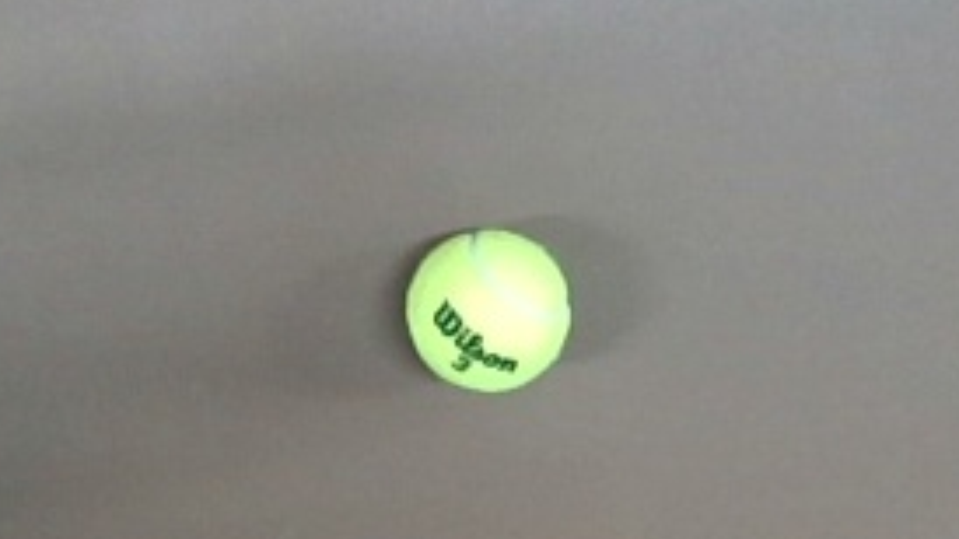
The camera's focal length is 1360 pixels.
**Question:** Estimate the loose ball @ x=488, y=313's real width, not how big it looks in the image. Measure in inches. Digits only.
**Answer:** 2.7

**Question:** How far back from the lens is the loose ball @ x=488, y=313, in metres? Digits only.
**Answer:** 0.542

